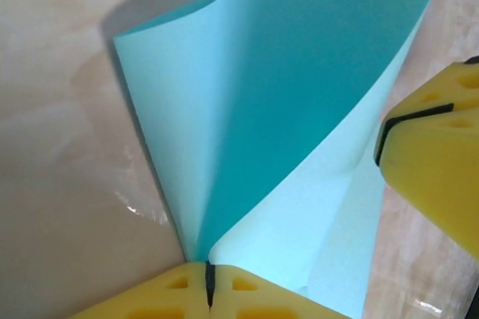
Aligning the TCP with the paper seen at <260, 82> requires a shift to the right.
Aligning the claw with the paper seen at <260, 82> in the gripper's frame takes 1.1 centimetres right and 4.5 centimetres up.
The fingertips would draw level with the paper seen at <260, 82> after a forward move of 1.6 centimetres.
